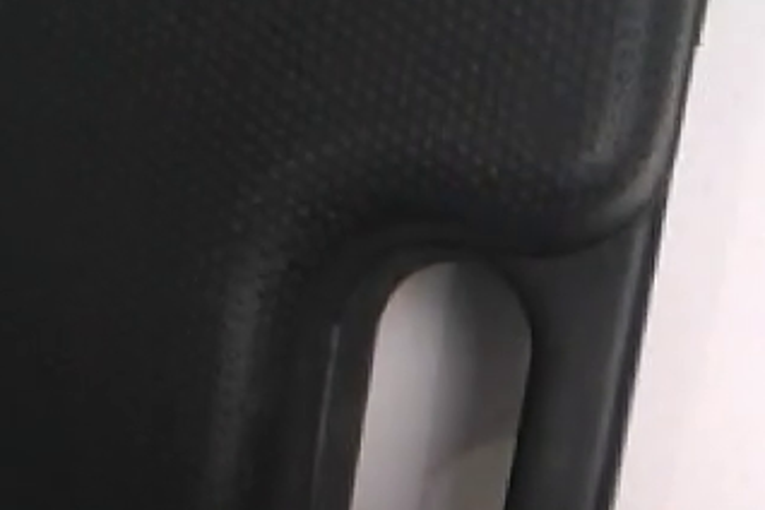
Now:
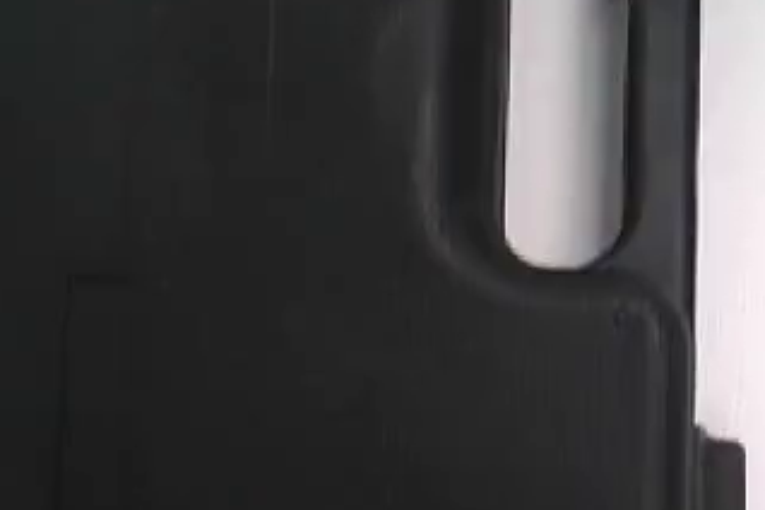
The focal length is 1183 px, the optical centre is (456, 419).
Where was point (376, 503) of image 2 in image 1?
out of view
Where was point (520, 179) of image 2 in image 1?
out of view
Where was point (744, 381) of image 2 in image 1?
out of view
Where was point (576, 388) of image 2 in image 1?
out of view
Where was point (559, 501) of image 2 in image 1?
out of view
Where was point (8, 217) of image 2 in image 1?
out of view
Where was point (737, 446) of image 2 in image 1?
out of view
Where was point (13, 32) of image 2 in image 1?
out of view
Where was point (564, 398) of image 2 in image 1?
out of view
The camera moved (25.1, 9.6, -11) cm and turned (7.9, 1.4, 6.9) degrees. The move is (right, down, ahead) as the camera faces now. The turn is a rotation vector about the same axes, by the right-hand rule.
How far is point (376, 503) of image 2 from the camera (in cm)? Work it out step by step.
Match in image 1: out of view, so can't triangulate
Depth by eye ≈ 21.1 cm
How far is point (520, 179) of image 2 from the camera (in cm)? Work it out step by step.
Match in image 1: out of view, so can't triangulate
Depth by eye ≈ 26.8 cm
